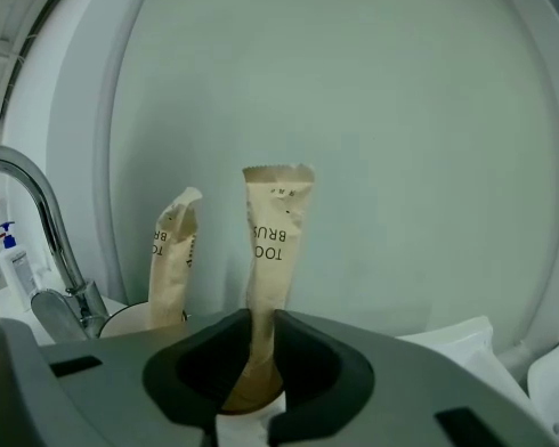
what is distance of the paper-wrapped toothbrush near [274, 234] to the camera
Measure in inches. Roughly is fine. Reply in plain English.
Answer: The estimated depth of the paper-wrapped toothbrush near [274, 234] from the camera is 4 in.
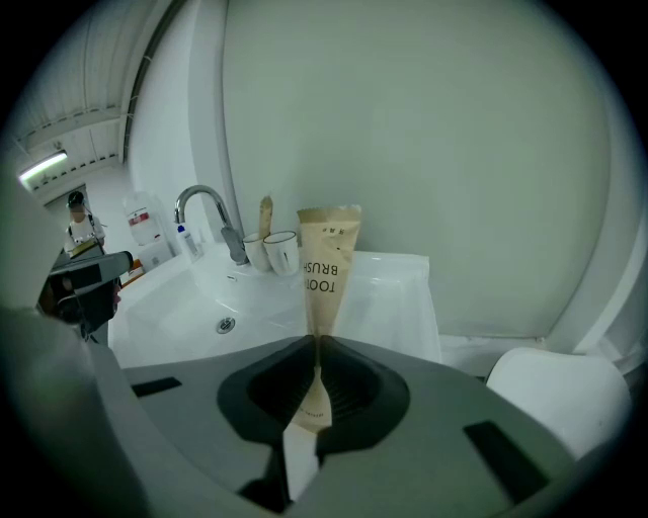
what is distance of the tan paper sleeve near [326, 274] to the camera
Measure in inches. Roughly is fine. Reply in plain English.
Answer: The estimated depth of the tan paper sleeve near [326, 274] from the camera is 4 in.
